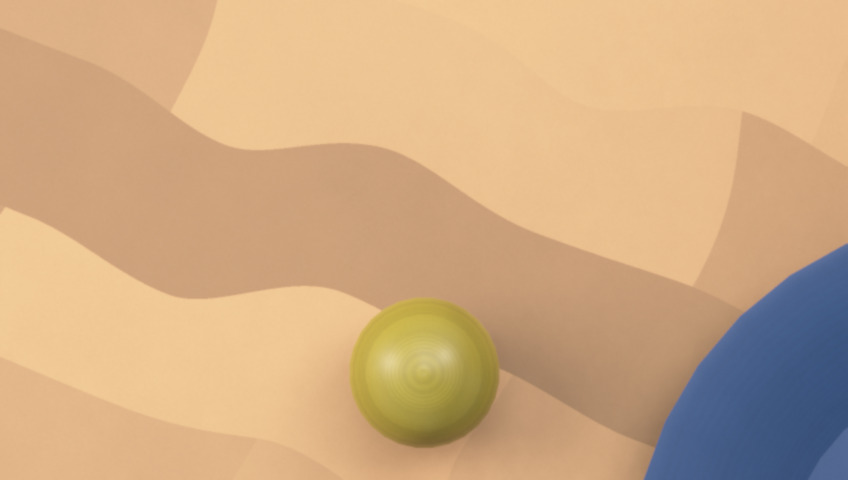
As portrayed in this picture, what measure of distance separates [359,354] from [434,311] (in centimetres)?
2.0

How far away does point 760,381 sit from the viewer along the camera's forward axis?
1.607ft

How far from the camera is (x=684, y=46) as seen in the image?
0.508 meters

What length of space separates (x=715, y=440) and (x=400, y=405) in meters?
0.078

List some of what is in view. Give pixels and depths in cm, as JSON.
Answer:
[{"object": "ball", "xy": [424, 372], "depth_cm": 46.8}]

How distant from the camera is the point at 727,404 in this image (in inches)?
19.24

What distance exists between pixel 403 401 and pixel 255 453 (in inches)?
2.06

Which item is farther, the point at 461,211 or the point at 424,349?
the point at 461,211

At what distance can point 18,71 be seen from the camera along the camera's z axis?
0.510 m

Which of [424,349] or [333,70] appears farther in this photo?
[333,70]

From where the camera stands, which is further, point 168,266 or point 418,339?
point 168,266

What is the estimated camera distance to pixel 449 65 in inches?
20.03

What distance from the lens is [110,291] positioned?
506 mm

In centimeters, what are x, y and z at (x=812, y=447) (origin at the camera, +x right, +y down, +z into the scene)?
(9.5, 5.1, 49.6)

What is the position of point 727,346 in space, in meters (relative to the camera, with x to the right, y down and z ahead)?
(0.073, 0.026, 0.487)

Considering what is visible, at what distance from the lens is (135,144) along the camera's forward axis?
50.8 cm

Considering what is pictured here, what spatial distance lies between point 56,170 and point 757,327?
0.177 meters

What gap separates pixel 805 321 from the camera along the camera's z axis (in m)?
0.490
